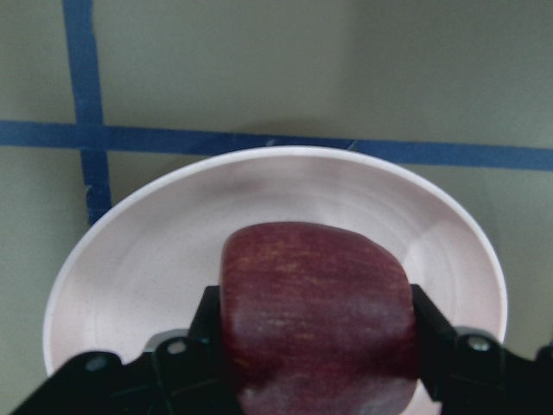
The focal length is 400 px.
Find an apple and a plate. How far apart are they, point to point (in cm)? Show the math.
Apple: at (320, 326), depth ≈ 12.2 cm
Plate: at (131, 281), depth ≈ 17.6 cm
Offset across the image ≈ 7.7 cm
Depth offset = 17.6 - 12.2 = 5.4 cm
Straight-line distance = √(offset across the image² + depth offset²) = √(7.7² + 5.4²) = 9.4 cm
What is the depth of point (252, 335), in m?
0.118
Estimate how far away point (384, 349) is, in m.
0.122
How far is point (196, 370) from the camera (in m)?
0.095
